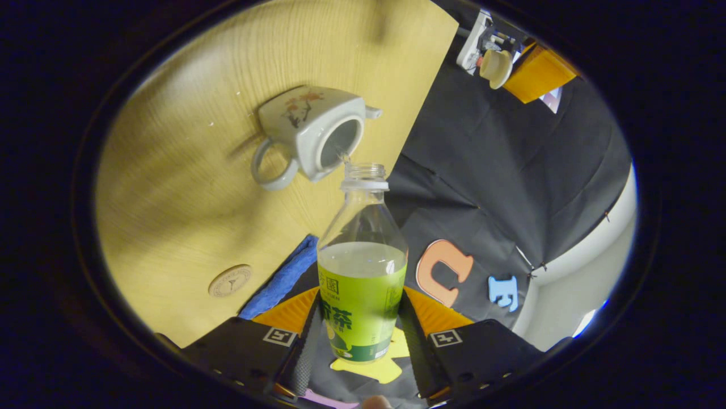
Which sits closer to the camera, the point at column 243, row 109 or the point at column 440, row 258, in this frame? -> The point at column 243, row 109.
need distance the point at column 447, row 239 to the point at column 440, row 258
No need to be exact. -> 109 millimeters.
What's the camera's distance to the point at column 452, row 161? No need to be exact. -> 751 millimeters.
Tell me the distance from the viewpoint to the point at column 447, row 239. No need to be exact. -> 746 millimeters.
